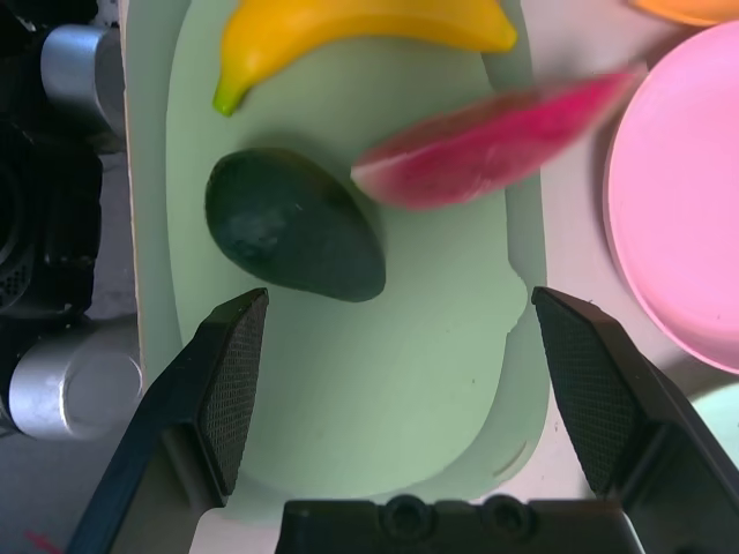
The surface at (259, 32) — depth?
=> It's 0.215 metres away.
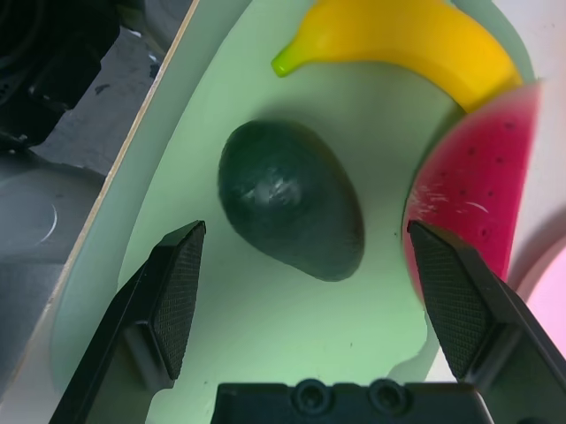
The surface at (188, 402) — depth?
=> It's 0.189 metres away.
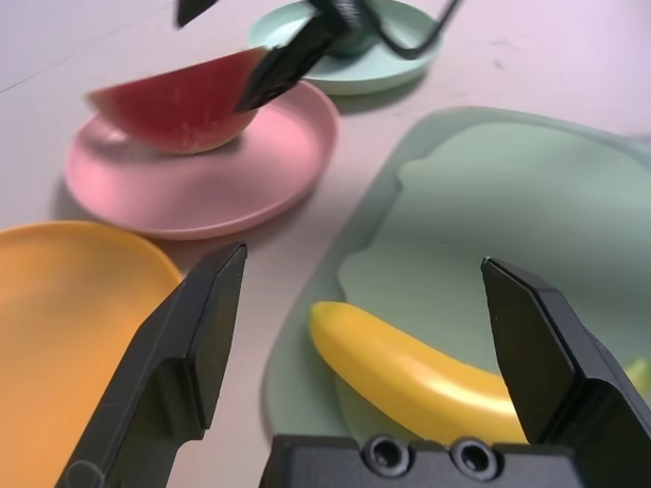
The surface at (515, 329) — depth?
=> It's 0.103 metres away.
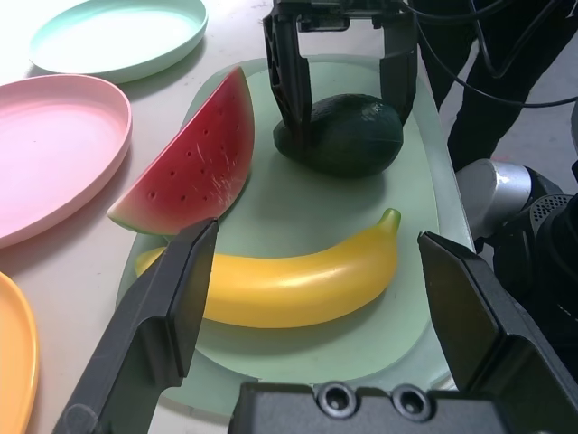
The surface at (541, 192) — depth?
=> It's 0.451 metres away.
